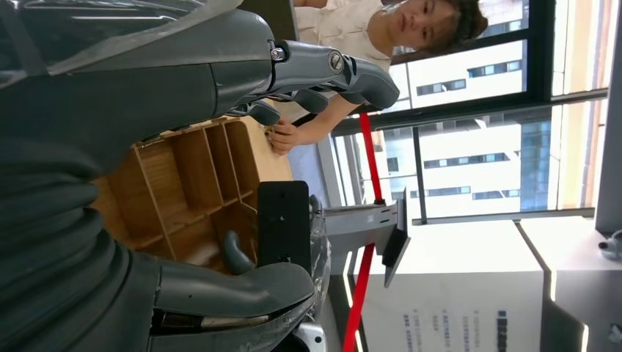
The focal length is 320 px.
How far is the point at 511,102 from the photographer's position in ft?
7.767

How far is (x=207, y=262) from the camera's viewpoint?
1.188 feet

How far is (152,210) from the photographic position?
0.289m

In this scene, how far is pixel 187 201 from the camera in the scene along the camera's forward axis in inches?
13.90

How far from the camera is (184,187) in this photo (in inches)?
13.82
